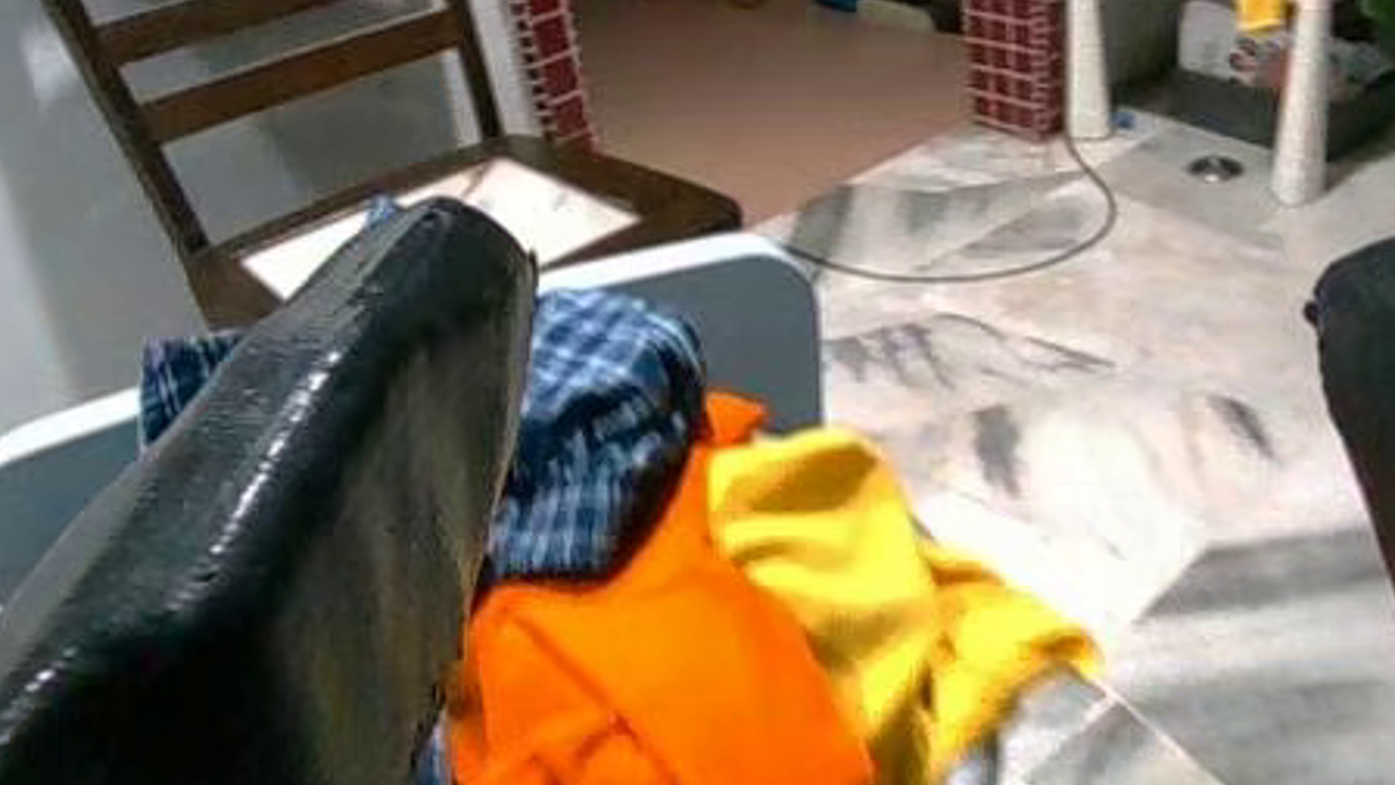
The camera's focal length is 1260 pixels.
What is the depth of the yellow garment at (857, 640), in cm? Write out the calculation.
Physical size ~ 12.2 cm
Endpoints: (710, 506), (973, 745)
Size in pixels = sqrt((973 - 710)**2 + (745 - 506)**2) = 355 px
Depth = focal length * physical size / size in pixels = 1260 * 12.2 / 355 = 43.3 cm
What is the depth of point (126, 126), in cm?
112.2
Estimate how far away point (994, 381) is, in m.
1.507
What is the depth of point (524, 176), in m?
1.236
